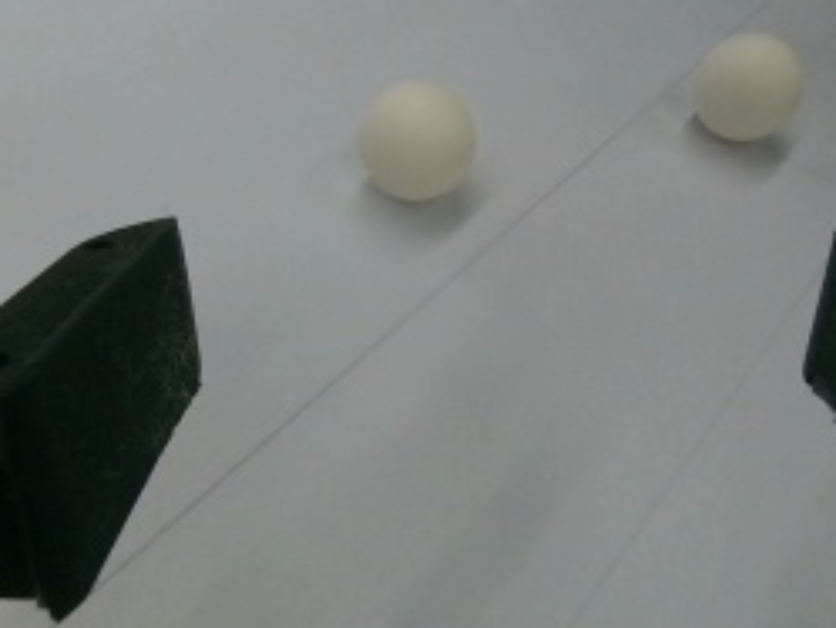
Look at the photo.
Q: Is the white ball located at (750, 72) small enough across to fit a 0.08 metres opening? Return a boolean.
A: true
